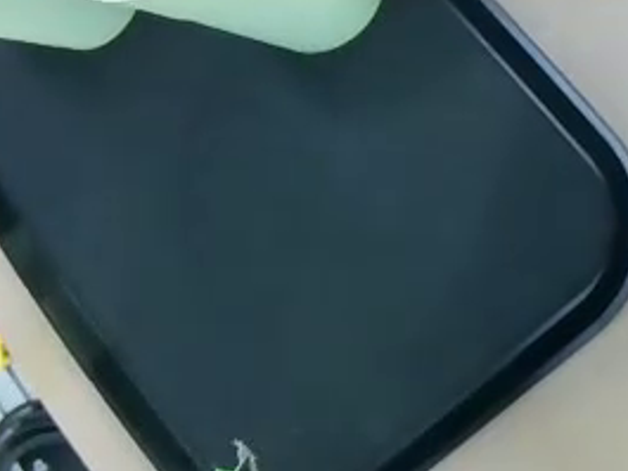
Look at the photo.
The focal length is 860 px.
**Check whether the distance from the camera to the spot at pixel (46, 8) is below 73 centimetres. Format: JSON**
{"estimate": true}

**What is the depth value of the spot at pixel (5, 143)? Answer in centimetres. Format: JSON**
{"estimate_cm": 45.2}

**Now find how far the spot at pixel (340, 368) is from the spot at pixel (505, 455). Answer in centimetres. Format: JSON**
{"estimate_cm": 8.4}

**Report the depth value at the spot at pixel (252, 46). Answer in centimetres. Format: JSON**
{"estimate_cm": 39.8}

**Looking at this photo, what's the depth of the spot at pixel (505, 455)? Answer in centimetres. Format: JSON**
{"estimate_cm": 36.6}

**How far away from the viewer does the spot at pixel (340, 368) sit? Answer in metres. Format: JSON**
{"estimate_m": 0.386}

